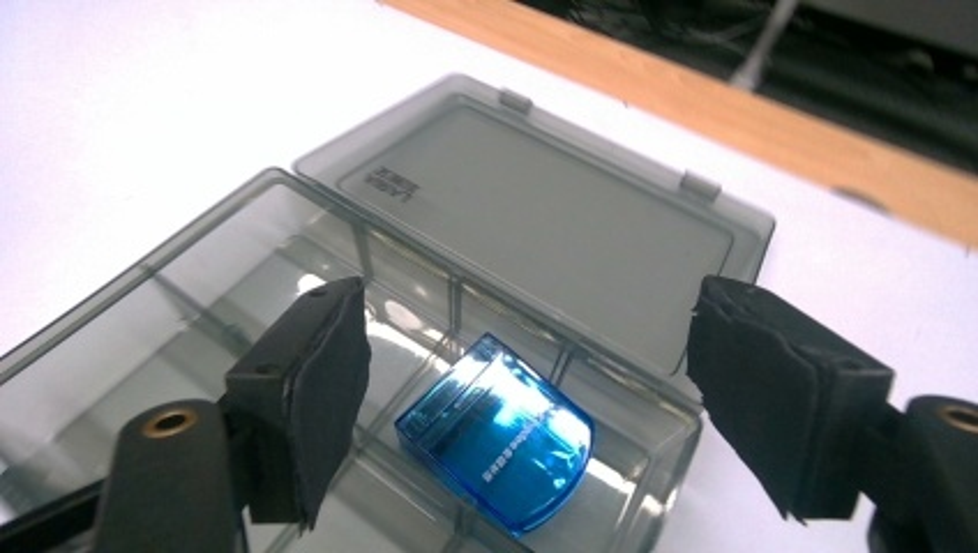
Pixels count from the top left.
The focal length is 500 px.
the small blue translucent case located at (497, 441), width
1: 29 mm 2: 58 mm 3: 237 mm 4: 118 mm
Answer: 2
